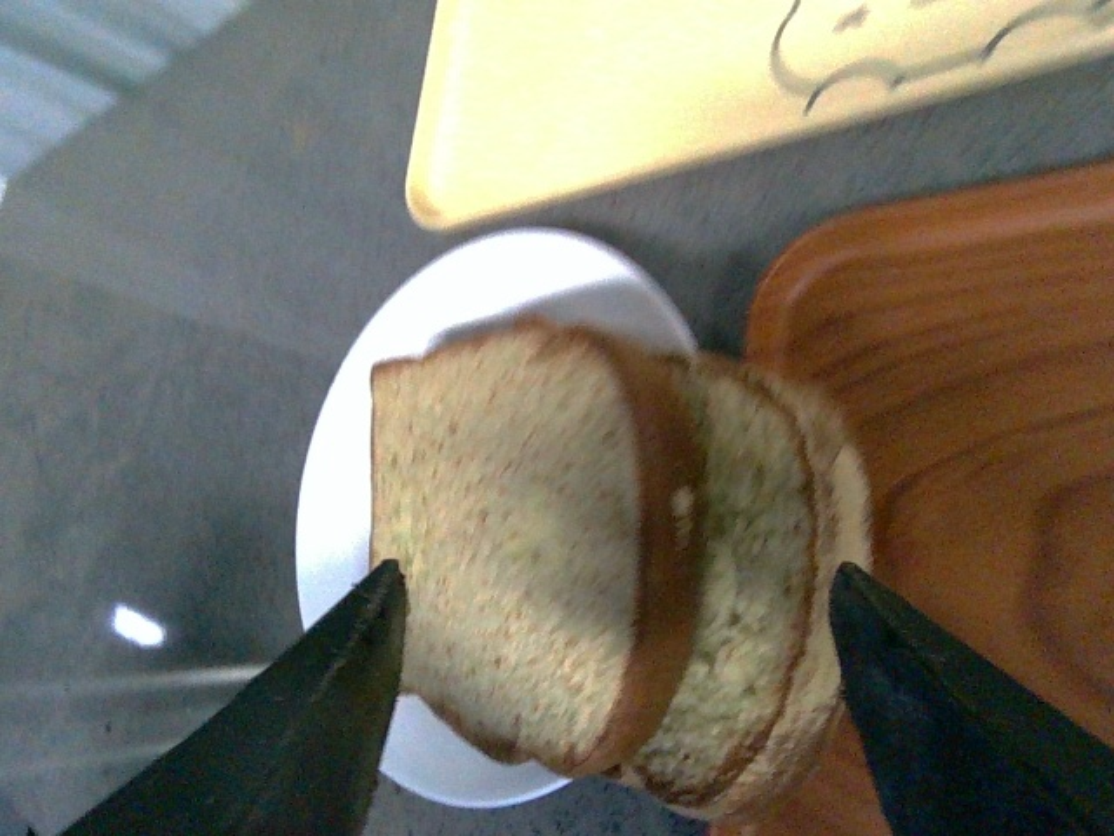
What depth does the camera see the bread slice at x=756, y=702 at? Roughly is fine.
6 inches, roughly.
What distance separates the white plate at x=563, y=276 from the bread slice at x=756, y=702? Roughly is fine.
Roughly 6 inches in a straight line.
